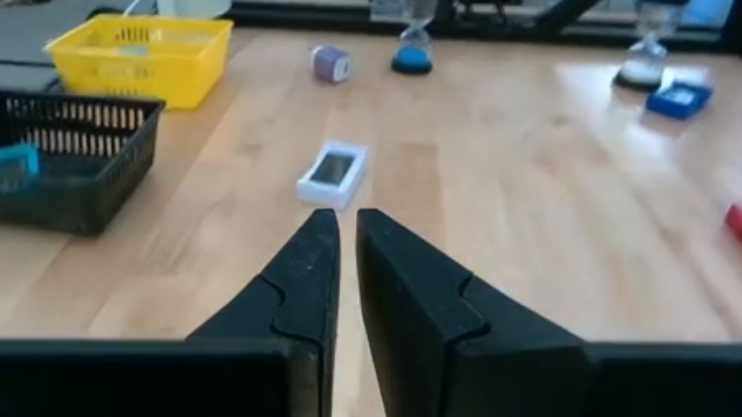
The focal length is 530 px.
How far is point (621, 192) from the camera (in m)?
0.383
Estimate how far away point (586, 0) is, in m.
0.633
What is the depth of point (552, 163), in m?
0.419
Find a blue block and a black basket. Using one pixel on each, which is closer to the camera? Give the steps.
Blue block: pixel (677, 102), depth ≈ 48.1 cm
Black basket: pixel (89, 133), depth ≈ 40.8 cm
Depths: 40.8 < 48.1
Closer to the camera: black basket
